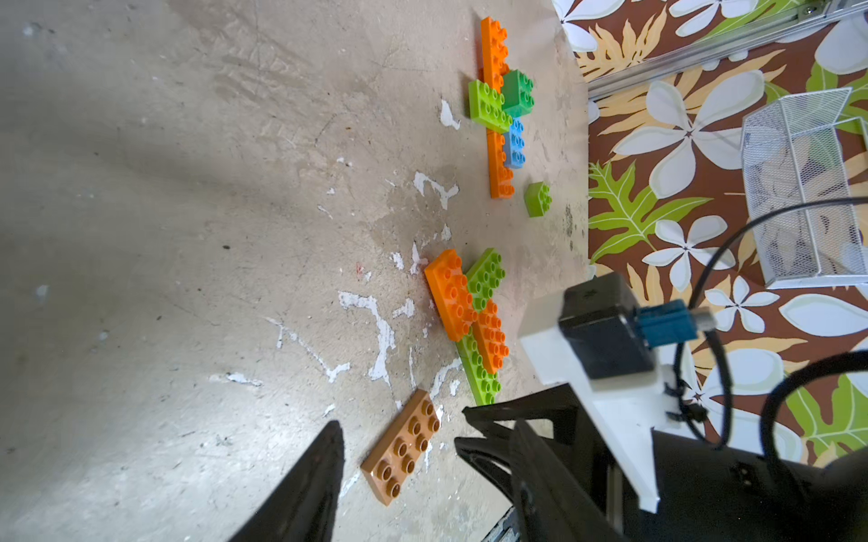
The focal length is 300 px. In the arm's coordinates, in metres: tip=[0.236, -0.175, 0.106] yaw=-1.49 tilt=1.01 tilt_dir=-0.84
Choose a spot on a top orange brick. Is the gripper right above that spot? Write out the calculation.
Top orange brick: pixel (495, 68)
Spot straight below the gripper: (283, 381)
Offset right in the image ≈ 0.189 m
Offset up in the image ≈ 0.245 m
Image right, in the arm's axes = (cos(yaw), sin(yaw)) = (cos(-1.49), sin(-1.49)) = (0.081, -0.997)
Image up, in the arm's axes = (-sin(yaw), cos(yaw)) = (0.997, 0.081)
Move = offset right * image right + offset up * image up = 0.189 * (0.081, -0.997) + 0.245 * (0.997, 0.081) = (0.260, -0.169) m
Target = tip + move = (0.236, -0.175) + (0.260, -0.169) = (0.496, -0.344) m
Length of the move = sqrt(0.260^2 + (-0.169)^2) = 0.310 m
Lined up (within 0.02 m)? 0.310 >= 0.02, so no
